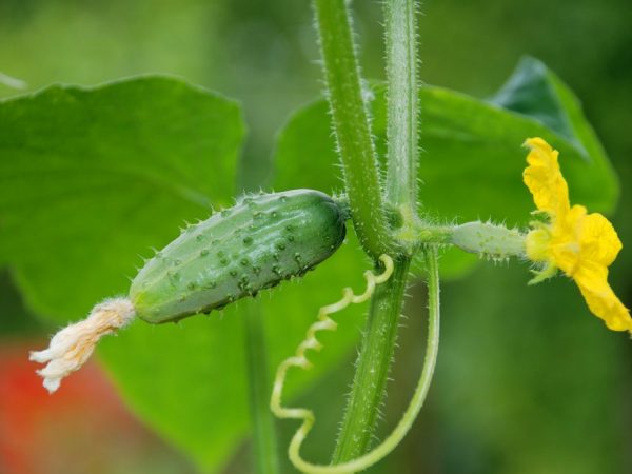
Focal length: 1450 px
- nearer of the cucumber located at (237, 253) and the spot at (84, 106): the cucumber located at (237, 253)
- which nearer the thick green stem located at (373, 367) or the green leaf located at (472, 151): the thick green stem
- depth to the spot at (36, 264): 531 millimetres
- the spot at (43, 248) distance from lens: 516 millimetres
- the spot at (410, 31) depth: 324 millimetres
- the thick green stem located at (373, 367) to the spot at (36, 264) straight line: 247 millimetres
